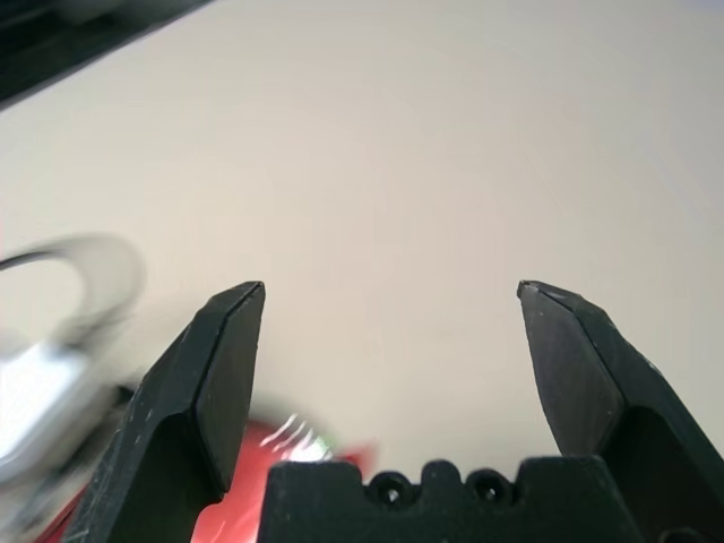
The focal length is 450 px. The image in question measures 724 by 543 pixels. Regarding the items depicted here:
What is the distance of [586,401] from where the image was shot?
0.088 meters

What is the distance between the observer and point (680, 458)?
0.225ft

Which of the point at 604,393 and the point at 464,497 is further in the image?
the point at 604,393

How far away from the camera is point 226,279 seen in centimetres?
39.7

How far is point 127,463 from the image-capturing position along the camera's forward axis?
66 millimetres

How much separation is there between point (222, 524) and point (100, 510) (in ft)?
0.846

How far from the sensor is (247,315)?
0.111 m

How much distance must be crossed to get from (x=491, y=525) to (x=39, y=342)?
0.420 metres

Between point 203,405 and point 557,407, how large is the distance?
0.257 feet

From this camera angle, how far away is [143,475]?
0.218 feet

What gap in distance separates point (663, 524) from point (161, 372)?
0.295 ft

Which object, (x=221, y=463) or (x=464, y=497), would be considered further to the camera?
(x=221, y=463)

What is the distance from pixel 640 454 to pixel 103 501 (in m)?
0.086

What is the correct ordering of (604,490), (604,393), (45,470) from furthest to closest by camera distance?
(45,470), (604,393), (604,490)

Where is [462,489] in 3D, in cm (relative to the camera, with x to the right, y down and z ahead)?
(1.5, 3.0, 6.0)

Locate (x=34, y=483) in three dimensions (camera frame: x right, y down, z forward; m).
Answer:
(-0.219, 0.145, 0.301)

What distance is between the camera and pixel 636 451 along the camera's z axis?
78 mm

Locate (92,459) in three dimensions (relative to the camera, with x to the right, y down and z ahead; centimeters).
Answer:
(-18.4, 13.2, 30.9)

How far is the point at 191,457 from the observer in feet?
0.262

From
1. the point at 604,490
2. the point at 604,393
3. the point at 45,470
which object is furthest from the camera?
the point at 45,470

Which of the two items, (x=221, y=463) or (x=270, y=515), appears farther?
(x=221, y=463)

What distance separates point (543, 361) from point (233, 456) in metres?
0.077

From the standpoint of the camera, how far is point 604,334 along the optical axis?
0.092m
